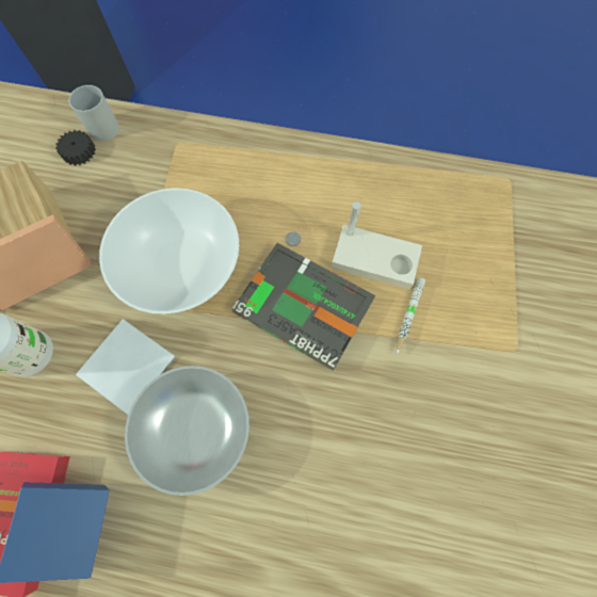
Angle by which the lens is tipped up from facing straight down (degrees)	19
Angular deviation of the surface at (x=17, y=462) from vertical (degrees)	90
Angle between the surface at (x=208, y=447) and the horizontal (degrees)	1
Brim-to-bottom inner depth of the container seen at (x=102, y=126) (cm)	5.5
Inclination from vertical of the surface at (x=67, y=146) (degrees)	88
